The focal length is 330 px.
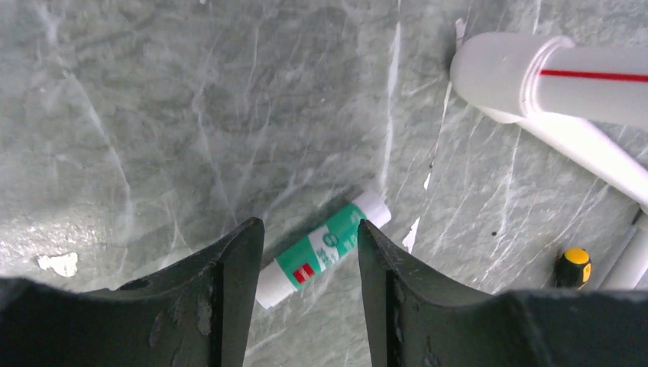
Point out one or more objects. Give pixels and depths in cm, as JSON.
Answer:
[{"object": "glue stick", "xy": [325, 248], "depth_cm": 16.6}]

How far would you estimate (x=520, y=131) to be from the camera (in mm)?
219

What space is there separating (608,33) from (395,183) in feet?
0.612

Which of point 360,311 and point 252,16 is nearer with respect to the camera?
point 252,16

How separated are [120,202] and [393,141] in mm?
130

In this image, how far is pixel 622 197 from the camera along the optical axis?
0.334 metres

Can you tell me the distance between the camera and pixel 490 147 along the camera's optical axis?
0.212 metres

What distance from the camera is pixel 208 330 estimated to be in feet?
0.256

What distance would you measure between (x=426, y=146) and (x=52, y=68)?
0.167 metres

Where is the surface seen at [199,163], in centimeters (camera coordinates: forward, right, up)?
(13.5, -5.1, 0.9)

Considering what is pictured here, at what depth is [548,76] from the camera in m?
0.124

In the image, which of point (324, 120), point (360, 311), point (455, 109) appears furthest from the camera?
point (360, 311)

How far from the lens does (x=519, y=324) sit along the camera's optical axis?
3.3cm

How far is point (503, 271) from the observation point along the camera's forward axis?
28.1 cm

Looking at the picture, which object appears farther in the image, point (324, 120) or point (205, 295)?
point (324, 120)

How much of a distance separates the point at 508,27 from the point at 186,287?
0.203 m

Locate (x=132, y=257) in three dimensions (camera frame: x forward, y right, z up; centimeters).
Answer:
(13.7, -8.0, -3.0)

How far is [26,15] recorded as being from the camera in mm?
97
